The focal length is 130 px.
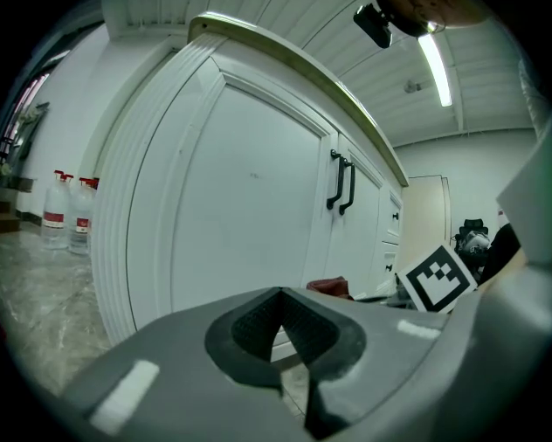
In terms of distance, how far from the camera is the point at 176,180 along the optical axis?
11.7 cm

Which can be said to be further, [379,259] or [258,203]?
[379,259]

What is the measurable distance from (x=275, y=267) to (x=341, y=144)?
291 mm

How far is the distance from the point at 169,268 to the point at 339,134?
385 mm

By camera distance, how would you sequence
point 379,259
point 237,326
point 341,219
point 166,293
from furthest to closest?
point 379,259, point 341,219, point 166,293, point 237,326

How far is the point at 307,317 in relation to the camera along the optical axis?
0.236ft

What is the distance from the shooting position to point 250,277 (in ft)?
0.53

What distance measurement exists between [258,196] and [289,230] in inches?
2.61

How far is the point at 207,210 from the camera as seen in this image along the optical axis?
137 millimetres

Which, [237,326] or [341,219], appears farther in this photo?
[341,219]

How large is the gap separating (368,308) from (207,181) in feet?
0.60

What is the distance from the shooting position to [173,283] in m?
0.12

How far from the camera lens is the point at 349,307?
0.07 meters

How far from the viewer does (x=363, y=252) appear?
312 mm

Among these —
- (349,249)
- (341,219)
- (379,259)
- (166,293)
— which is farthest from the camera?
(379,259)

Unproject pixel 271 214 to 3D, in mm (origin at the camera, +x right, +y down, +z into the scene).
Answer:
(-7, -9, 178)

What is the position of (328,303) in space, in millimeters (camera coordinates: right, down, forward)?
(35, 55, 75)

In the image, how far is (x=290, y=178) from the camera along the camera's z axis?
19.3 centimetres

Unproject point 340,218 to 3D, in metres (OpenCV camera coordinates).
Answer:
(0.129, -0.004, 0.248)

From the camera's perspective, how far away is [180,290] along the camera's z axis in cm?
12.0

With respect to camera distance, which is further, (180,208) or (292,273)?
(292,273)

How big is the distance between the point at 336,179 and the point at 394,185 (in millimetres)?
460

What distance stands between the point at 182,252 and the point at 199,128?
143mm
